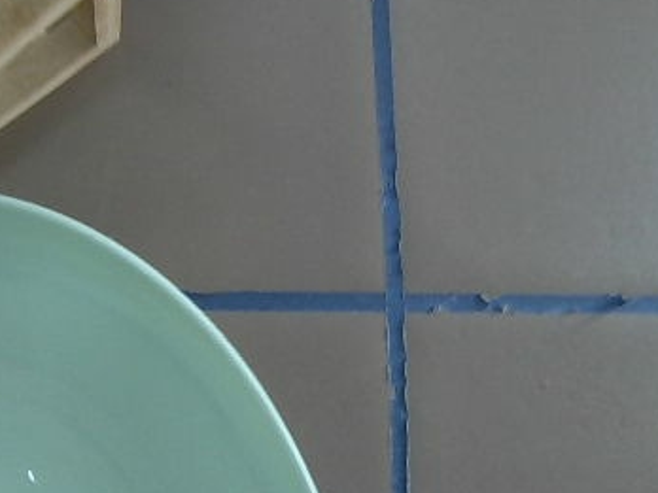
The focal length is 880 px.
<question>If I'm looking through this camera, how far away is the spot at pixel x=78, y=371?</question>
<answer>7.5 in</answer>
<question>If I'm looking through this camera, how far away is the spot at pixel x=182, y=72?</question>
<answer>17.2 in</answer>
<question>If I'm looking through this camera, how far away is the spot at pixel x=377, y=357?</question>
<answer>17.3 in</answer>
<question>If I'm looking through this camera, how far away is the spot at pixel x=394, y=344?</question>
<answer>17.4 in</answer>
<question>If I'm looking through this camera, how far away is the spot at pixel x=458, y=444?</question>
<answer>17.3 in</answer>
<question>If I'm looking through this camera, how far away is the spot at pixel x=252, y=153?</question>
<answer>17.3 in</answer>
